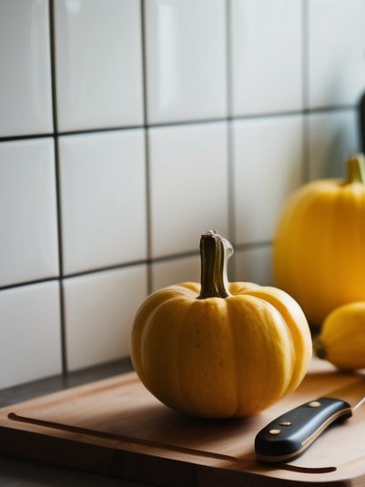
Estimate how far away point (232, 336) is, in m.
1.105
